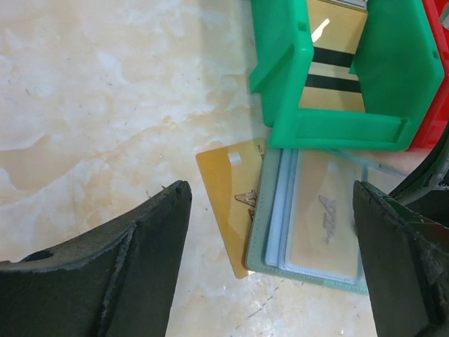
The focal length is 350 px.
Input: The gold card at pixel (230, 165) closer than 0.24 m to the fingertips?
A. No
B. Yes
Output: B
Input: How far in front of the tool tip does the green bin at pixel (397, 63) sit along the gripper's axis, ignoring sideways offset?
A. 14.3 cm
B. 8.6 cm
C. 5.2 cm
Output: A
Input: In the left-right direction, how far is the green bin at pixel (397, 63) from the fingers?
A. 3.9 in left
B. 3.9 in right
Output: B
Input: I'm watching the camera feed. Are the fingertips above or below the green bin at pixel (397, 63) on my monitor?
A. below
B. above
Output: A
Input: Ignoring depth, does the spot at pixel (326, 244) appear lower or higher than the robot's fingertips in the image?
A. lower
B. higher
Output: A
